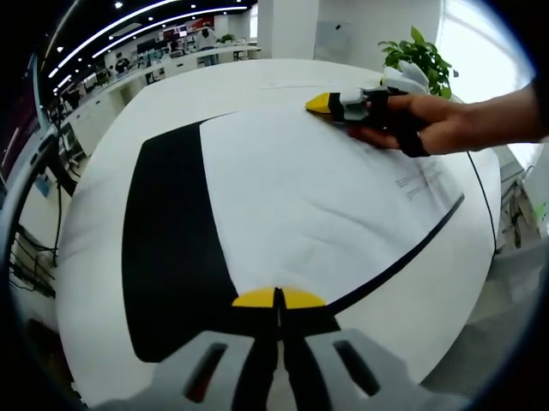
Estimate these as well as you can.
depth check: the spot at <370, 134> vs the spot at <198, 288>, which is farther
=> spot at <370, 134>
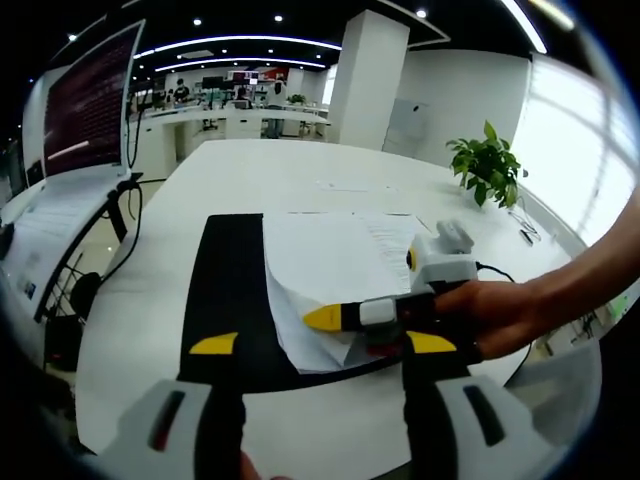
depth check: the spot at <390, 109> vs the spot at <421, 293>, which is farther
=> spot at <390, 109>
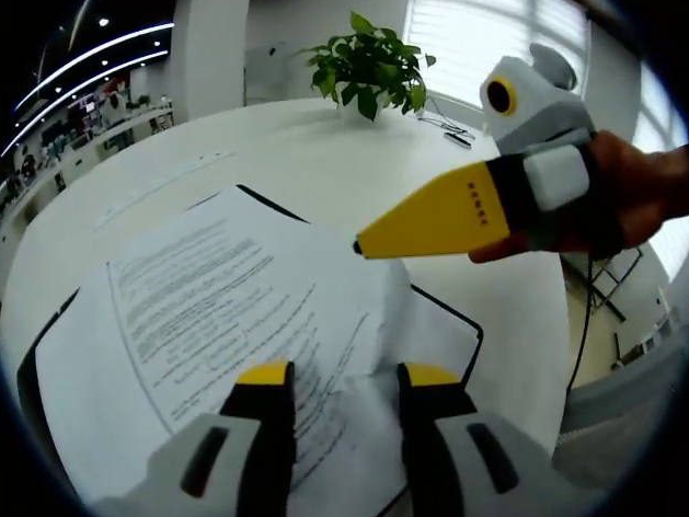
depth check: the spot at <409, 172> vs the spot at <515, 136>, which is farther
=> spot at <409, 172>
